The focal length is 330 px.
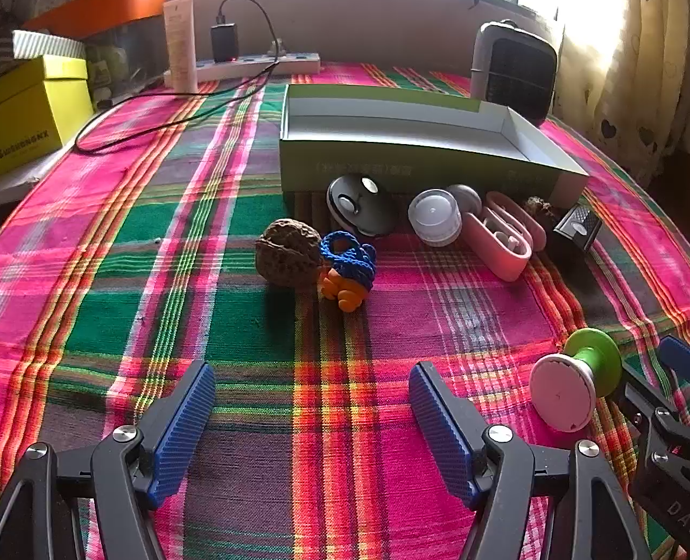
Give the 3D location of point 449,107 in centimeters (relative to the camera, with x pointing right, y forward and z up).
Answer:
(11.3, 30.0, 17.8)

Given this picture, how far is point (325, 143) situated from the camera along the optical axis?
17.9 cm

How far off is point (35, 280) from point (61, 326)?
54 millimetres

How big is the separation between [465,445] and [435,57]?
764 millimetres

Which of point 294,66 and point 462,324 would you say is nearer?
point 462,324

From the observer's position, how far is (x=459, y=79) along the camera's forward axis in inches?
21.46

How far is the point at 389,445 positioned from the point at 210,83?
52.0 centimetres

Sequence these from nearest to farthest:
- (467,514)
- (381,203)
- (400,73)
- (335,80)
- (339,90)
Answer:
(467,514), (381,203), (339,90), (335,80), (400,73)

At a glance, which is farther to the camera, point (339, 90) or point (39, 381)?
point (339, 90)

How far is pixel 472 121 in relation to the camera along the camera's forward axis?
31.3 cm

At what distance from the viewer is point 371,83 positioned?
16.78 inches

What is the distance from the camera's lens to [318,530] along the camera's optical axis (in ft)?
0.27

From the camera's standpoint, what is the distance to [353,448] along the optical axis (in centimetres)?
10.4

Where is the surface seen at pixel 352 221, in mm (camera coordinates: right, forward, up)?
(4, 162, 29)

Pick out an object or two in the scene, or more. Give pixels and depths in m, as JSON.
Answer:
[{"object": "brown walnut", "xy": [288, 252], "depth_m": 0.135}, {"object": "green-and-white spool", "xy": [576, 379], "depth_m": 0.094}, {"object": "black round gadget", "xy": [358, 204], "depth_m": 0.167}, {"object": "open green-and-white box", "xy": [420, 153], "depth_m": 0.188}, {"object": "pink case", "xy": [501, 239], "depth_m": 0.171}, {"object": "white cap", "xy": [434, 215], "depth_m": 0.166}]

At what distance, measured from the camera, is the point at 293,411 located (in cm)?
11.2

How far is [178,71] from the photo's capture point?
329 mm

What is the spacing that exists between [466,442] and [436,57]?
762 millimetres
